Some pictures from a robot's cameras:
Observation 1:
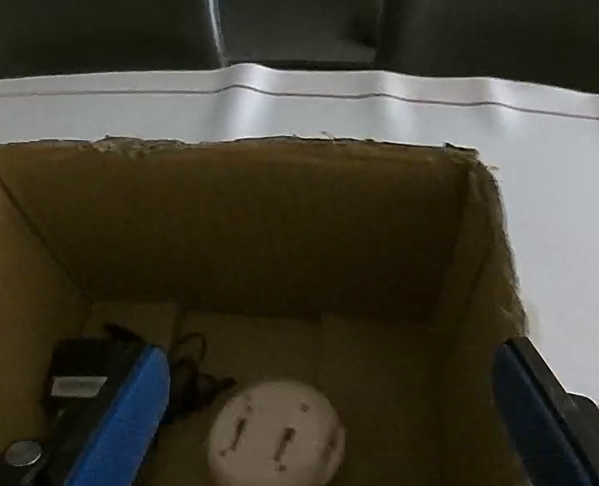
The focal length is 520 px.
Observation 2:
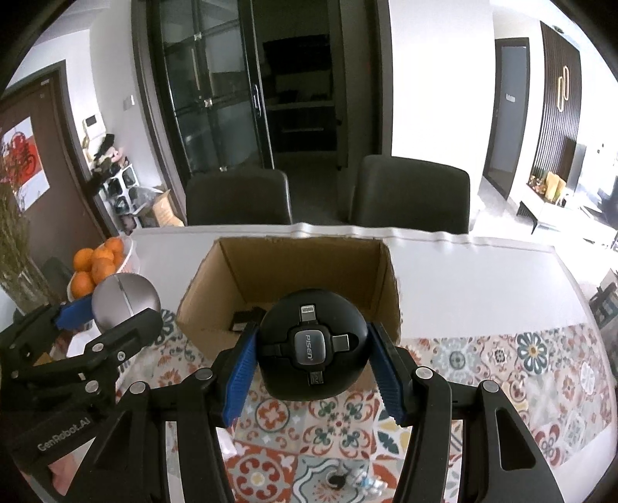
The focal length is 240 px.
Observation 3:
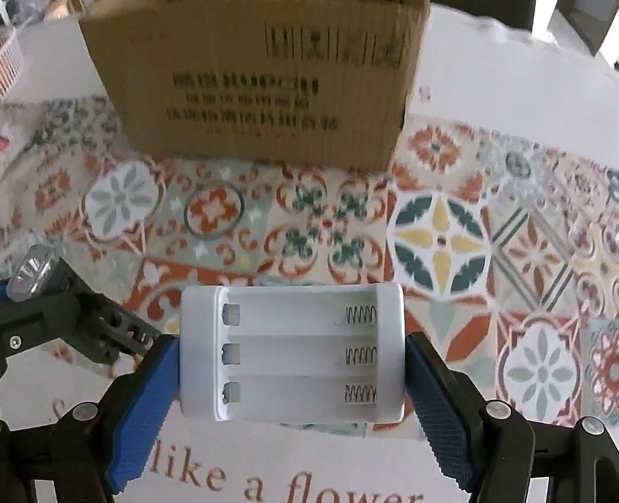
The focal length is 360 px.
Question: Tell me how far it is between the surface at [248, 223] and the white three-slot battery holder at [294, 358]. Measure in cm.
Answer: ~17.7 centimeters

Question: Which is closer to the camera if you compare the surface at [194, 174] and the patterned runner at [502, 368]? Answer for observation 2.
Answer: the patterned runner at [502, 368]

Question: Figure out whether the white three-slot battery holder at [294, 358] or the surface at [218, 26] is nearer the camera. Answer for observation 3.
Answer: the white three-slot battery holder at [294, 358]

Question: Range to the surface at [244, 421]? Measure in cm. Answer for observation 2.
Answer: ~27.7 centimeters

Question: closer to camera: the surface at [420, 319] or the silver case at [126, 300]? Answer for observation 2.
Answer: the silver case at [126, 300]

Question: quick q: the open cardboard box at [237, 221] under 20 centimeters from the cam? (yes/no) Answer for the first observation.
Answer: no

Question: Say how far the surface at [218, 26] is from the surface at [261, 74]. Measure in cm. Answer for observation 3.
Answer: ~4.4 centimeters

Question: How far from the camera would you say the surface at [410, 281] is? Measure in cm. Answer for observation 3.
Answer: ~25.8 centimeters

